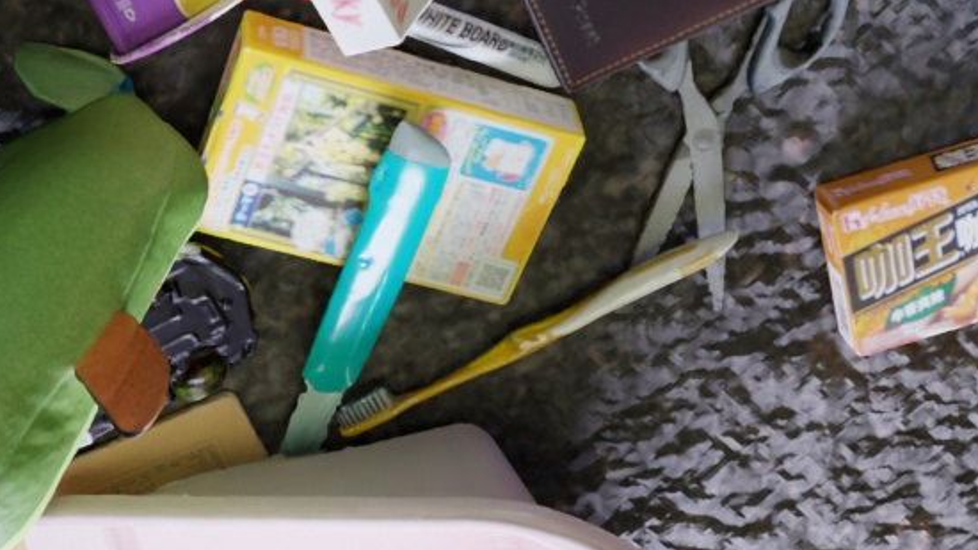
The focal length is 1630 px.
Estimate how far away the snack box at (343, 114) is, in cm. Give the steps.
Opposite edges: (210, 116), (552, 210)
True size across the view ≈ 14.0 cm
Apparent size = √((552 - 210)² + (210 - 116)²) = 355 px
Depth = focal length × true size / apparent size = 1630 × 14.0 / 355 = 64.3 cm
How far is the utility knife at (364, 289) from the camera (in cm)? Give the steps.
Opposite edges: (429, 133), (290, 456)
True size across the view ≈ 14.2 cm
Apparent size = √((429 - 290)² + (456 - 133)²) = 352 px
Depth = focal length × true size / apparent size = 1630 × 14.2 / 352 = 65.8 cm
